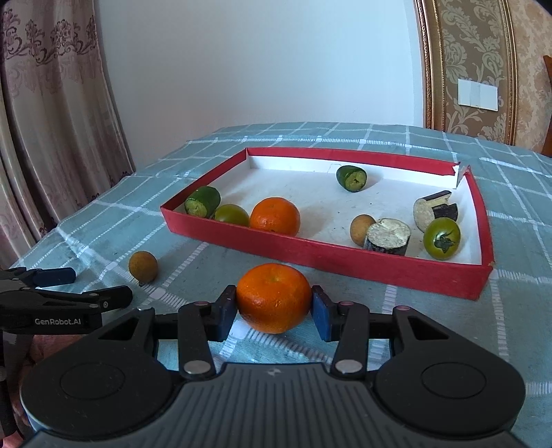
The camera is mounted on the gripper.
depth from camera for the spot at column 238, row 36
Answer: 69.0 centimetres
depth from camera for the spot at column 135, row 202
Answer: 37.6 centimetres
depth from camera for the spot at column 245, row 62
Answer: 74.3 centimetres
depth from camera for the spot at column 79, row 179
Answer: 82.1 centimetres
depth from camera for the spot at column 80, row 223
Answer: 35.7 centimetres
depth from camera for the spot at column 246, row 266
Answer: 21.7 centimetres
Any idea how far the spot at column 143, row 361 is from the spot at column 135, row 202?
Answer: 38.3 centimetres
